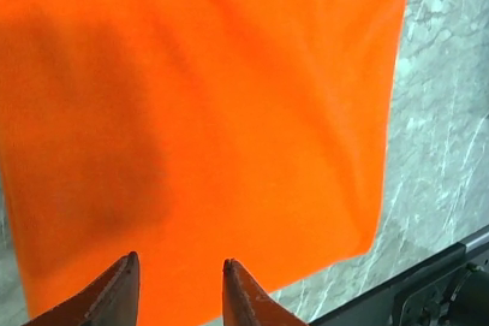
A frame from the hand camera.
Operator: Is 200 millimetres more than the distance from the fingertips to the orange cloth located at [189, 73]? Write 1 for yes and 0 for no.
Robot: 1
